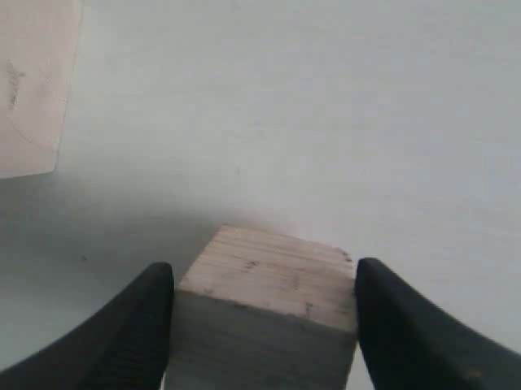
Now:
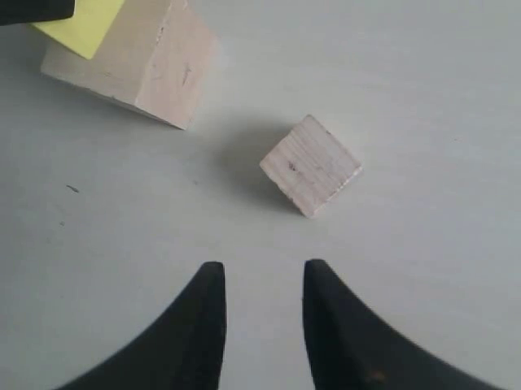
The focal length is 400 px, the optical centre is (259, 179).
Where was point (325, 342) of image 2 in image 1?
on the gripper
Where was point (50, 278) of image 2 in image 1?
out of view
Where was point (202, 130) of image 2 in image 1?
[80, 169]
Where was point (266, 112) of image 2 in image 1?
[184, 135]
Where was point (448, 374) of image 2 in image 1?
on the gripper
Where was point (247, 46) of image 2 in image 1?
[136, 12]
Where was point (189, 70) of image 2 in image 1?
[20, 75]
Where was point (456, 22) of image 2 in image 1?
out of view
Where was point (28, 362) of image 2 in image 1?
out of view
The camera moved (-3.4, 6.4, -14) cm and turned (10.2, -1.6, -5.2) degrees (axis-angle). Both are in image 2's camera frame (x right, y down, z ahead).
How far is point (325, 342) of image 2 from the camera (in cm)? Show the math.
In image 1: it moves with the camera, so can't triangulate
Estimated depth: about 9.0 cm
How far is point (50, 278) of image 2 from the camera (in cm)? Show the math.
In image 1: out of view, so can't triangulate
Estimated depth: about 36.0 cm
